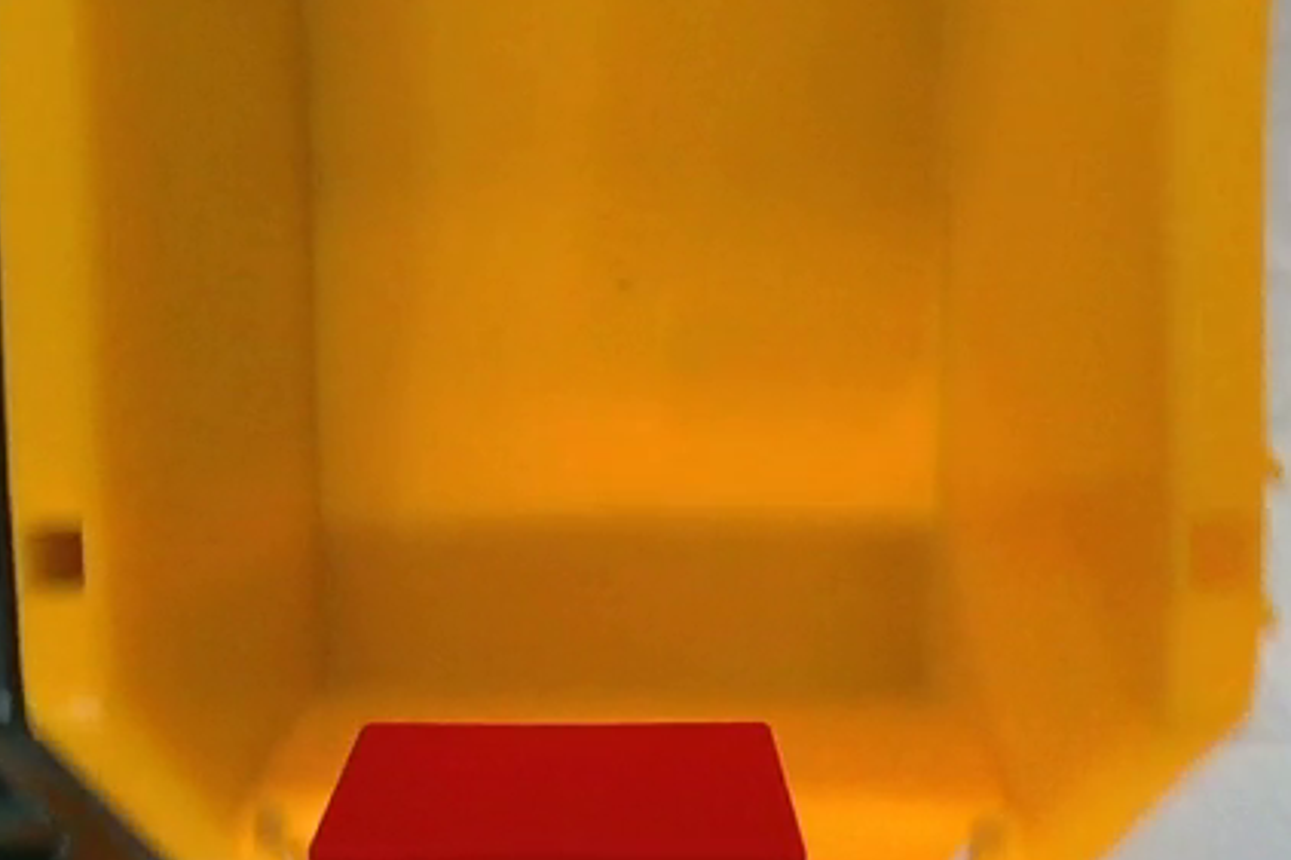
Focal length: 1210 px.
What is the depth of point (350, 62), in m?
0.184
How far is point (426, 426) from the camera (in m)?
0.192
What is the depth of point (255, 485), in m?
0.165
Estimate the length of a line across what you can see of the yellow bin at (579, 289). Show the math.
Actual size: about 12.0 cm
Edges: (7, 384), (1261, 384)
Size in the image = 1261 - 7 = 1254 px
